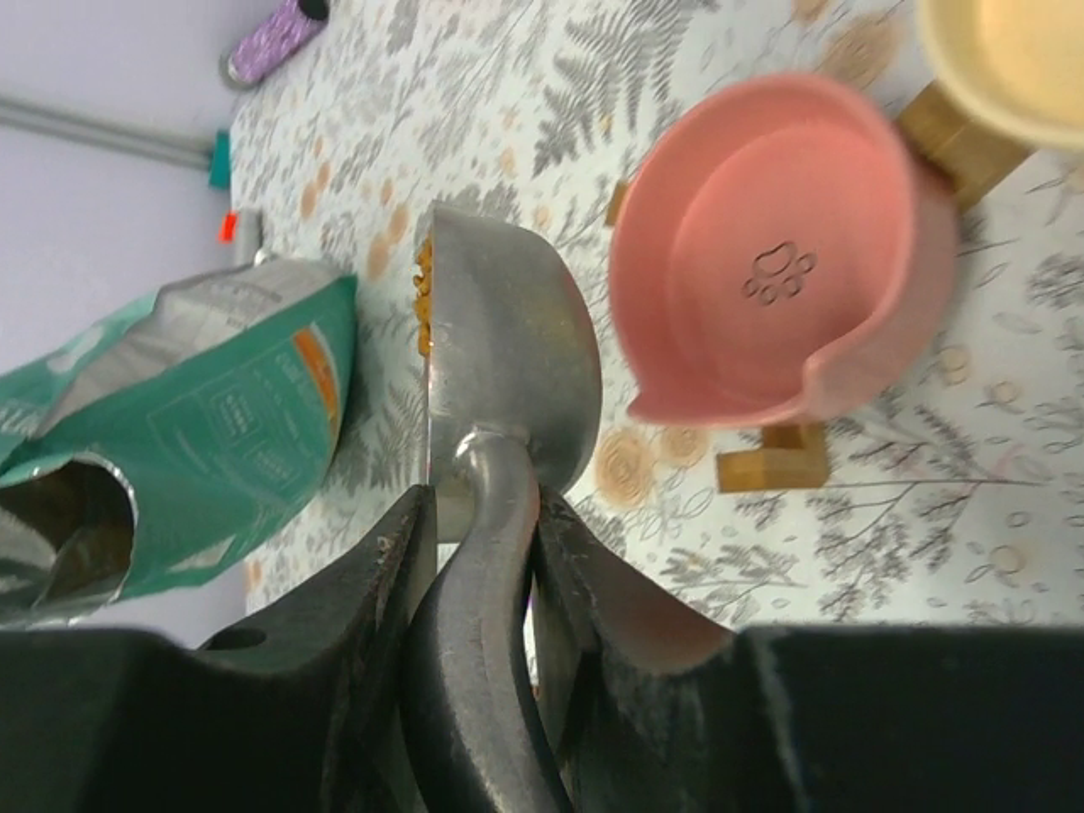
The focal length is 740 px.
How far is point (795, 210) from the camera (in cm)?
27.8
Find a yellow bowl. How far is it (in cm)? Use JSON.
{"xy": [1069, 71], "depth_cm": 20.8}
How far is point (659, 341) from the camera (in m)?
0.31
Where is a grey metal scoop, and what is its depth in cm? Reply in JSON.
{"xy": [517, 390], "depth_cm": 15.0}
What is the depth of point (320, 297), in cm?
56.8
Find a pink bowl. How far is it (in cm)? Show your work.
Location: (786, 249)
Edges: (782, 75), (782, 422)
Span in pixels = 422 - 75 = 347 px
Physical span ≈ 12.1 cm
Distance = focal length · physical span / span in pixels = 740 · 12.1 / 347 = 25.8 cm
